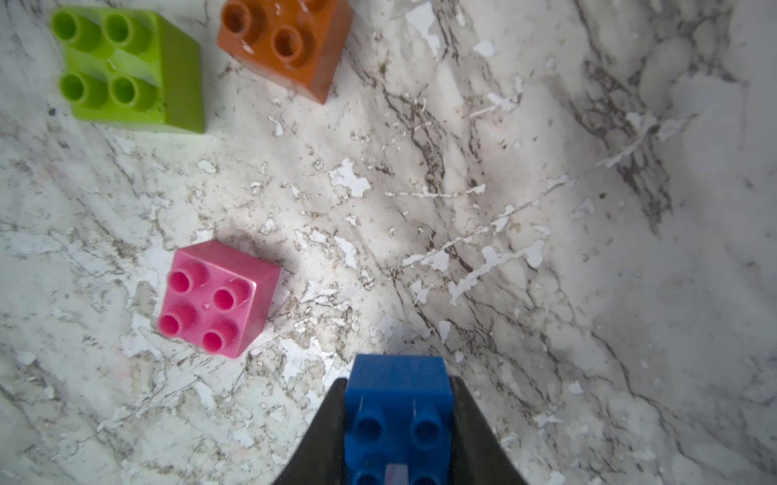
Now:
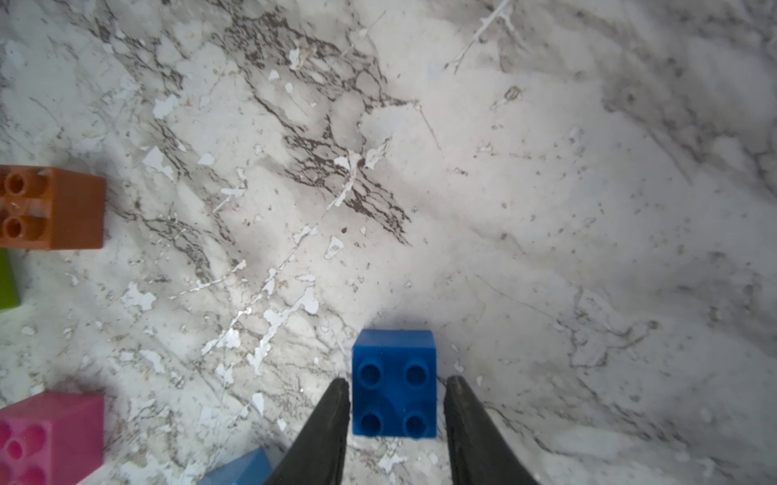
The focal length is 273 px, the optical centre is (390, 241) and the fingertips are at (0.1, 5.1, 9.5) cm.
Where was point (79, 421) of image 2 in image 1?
[265, 288]
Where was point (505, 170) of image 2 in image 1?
out of view
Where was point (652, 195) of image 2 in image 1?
out of view
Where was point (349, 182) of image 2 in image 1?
[632, 146]
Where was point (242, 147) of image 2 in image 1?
[532, 52]
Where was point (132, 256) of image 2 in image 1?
[357, 129]
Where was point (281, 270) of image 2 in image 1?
[519, 212]
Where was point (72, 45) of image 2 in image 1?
out of view
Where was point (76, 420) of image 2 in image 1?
[265, 286]
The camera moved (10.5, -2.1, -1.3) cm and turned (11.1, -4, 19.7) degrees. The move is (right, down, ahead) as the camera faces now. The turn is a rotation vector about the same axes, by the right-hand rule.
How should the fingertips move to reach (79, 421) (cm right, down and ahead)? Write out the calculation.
Match in image 1: (265, 288)
Lens distortion: small
Corrected for the turn = (265, 288) rotated by (-11.1, 4, -19.7) degrees = (312, 381)
Shift in x = 312 − 79 = 233 px
Pixels from centre = 312 − 390 = -78 px
Depth = (focal length × move right − pixels from centre × move ahead) / shift = (273 × 10.5 − (-78) × (-1.3)) / 233 = (2866.5 − 101.4) / 233 = 2765.1 / 233 = 11.9 cm
Right of the camera ≈ -13.6 cm
Down from the camera ≈ 7.4 cm
From the fingertips = (right, down, depth) − fingertips = (-13.6, 7.4, 11.9) − (0.1, 5.1, 9.5) = (-13.7, 2.3, 2.4) cm
Would closing now pinch that exact spot? no
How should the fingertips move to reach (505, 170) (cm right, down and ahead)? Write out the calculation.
Match in image 1: out of view, so can't triangulate
Estimated depth ≈ 11.6 cm
Right of the camera ≈ 4.9 cm
Down from the camera ≈ -2.8 cm
From the fingertips = (right, down, depth) − fingertips = (4.9, -2.8, 11.6) − (0.1, 5.1, 9.5) = (4.8, -7.9, 2.1) cm
Would closing now pinch that exact spot? no
